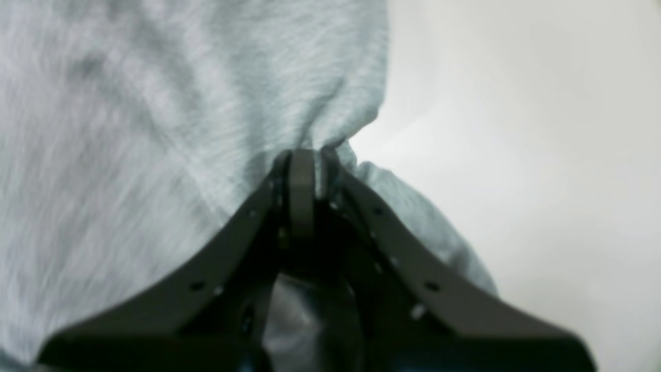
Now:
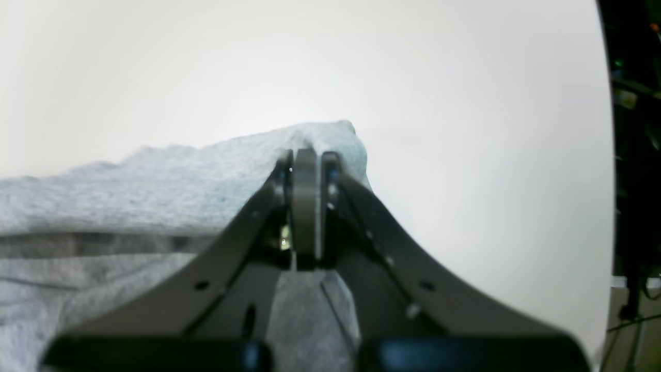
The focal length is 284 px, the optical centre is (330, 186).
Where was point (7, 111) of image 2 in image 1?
out of view
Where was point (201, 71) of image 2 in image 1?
out of view
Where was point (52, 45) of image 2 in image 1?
out of view
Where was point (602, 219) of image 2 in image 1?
out of view
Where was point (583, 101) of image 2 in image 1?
out of view
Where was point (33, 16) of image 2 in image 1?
out of view
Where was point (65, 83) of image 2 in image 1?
out of view
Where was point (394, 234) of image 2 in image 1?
on the gripper
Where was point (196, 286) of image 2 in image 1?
on the gripper
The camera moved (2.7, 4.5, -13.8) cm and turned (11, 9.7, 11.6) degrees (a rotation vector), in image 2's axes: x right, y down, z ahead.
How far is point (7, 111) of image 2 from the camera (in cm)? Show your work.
In image 1: out of view, so can't triangulate
Estimated depth ≈ 21.1 cm
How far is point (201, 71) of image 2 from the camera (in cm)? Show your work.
In image 1: out of view, so can't triangulate
Estimated depth ≈ 23.6 cm
